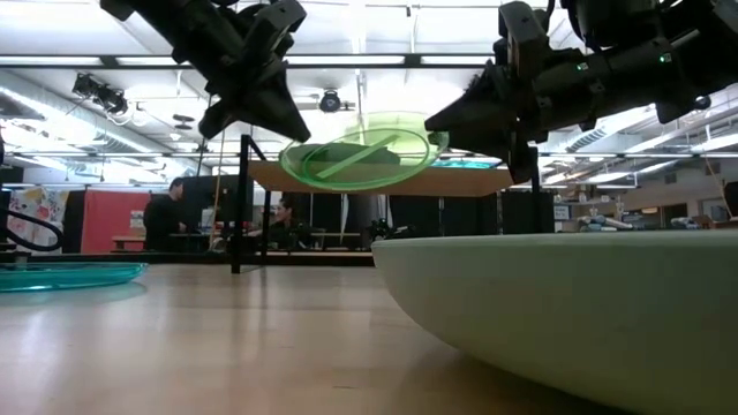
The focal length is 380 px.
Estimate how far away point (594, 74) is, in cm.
31.0
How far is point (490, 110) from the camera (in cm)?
32.0
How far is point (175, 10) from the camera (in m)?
0.336
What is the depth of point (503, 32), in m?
0.277
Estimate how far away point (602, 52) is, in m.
0.319
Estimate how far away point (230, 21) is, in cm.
36.1
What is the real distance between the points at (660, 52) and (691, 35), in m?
0.061
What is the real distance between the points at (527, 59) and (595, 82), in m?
0.086
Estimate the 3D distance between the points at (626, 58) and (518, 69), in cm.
10.9
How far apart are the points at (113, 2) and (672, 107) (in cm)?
49.5
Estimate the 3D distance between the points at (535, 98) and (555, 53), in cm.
5.1
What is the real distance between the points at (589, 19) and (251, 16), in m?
0.286
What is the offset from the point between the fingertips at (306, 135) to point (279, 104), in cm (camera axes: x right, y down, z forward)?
-2.2, -2.6, -2.5
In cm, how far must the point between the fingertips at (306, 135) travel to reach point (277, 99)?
4.6
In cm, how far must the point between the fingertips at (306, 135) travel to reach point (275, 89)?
5.5
